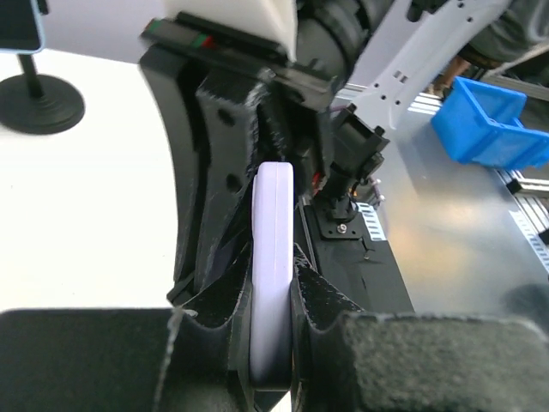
What distance is pixel (x=108, y=193) from the camera at, in inches? Tell me briefly.
=> Pixel (x=108, y=193) lies at roughly 16.9in from the camera.
In the actual world, the blue bin at (x=488, y=128) is how far from the phone at (x=273, y=250), in inches? Answer in a sentence.
=> Going straight from the blue bin at (x=488, y=128) to the phone at (x=273, y=250) covers 27.5in.
Estimate the distance that separates pixel (x=65, y=304) and pixel (x=472, y=238). Answer in inches. Answer in a sentence.
=> The vector from pixel (x=65, y=304) to pixel (x=472, y=238) has a length of 24.8in.
how far away is the blue bin at (x=488, y=128) from the camera in this shot
Answer in inches. Answer in a sentence.
=> Judging by eye, the blue bin at (x=488, y=128) is 25.3in from the camera.
Is it the case that pixel (x=472, y=238) is closer to the camera than the phone at (x=273, y=250)?
=> Nope
how far is it pixel (x=184, y=165) to pixel (x=53, y=297)
Answer in inches. Tell me briefly.
=> The Euclidean distance from pixel (x=184, y=165) to pixel (x=53, y=297) measures 11.5in.
